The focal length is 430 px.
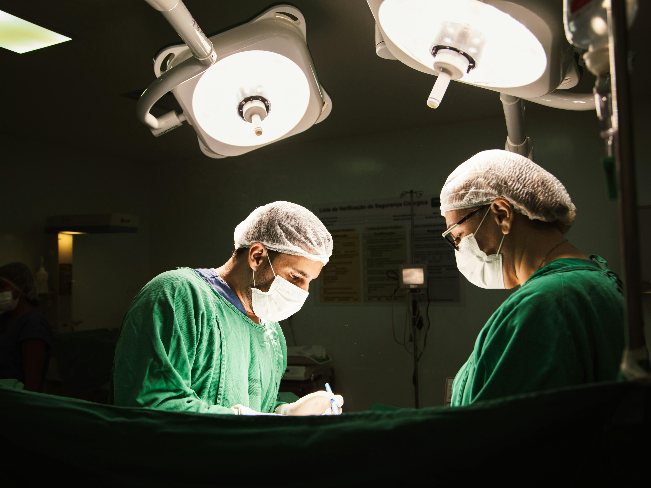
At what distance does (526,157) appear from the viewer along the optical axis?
1.25 m

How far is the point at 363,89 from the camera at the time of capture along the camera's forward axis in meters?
2.33

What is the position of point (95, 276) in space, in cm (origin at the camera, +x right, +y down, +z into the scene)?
(-187, 26, 349)

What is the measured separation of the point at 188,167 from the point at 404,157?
1298 millimetres

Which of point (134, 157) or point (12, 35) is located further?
point (134, 157)

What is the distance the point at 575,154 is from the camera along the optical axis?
7.92ft

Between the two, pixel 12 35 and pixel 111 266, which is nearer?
pixel 12 35

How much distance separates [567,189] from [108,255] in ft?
11.1

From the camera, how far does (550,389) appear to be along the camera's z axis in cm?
74

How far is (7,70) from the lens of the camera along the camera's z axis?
7.26 feet

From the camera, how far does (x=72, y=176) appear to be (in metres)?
3.38

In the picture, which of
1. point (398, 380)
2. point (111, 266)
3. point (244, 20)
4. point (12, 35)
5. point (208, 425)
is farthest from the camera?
point (111, 266)

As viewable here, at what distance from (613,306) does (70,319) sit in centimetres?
358

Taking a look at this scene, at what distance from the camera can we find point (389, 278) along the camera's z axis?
2.63 metres

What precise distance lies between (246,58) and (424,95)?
1583 millimetres

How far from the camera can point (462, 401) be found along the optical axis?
37.4 inches

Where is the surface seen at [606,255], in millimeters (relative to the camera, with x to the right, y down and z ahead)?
(1670, 71, 2603)

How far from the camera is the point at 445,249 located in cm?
276

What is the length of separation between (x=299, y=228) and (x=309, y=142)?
3.75 ft

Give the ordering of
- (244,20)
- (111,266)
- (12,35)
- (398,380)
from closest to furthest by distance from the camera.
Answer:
(244,20) < (12,35) < (398,380) < (111,266)

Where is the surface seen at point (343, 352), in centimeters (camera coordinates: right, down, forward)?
(11, 66, 266)

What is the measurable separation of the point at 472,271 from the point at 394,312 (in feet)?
5.50

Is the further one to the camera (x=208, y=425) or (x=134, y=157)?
(x=134, y=157)
